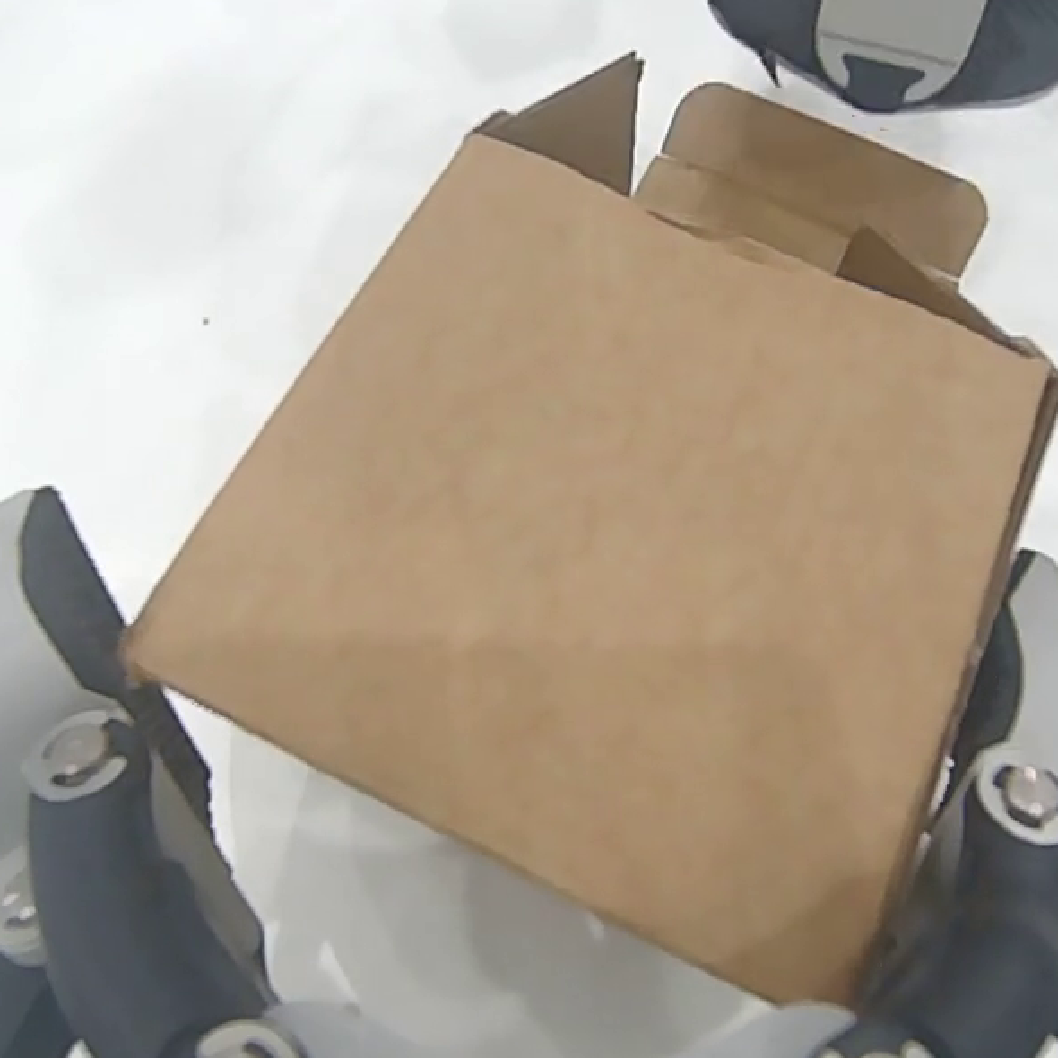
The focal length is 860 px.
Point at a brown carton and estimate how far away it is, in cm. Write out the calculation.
Location: (617, 546)
Endpoints: (341, 319), (976, 649)
Apparent size = √((976 − 341)² + (649 − 319)²) = 716 px
Physical size ≈ 8.4 cm
Depth = focal length × physical size ÷ apparent size = 860 × 8.4 ÷ 716 = 10.1 cm
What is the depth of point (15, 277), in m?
0.202
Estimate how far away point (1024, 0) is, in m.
0.123
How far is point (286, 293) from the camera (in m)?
0.202
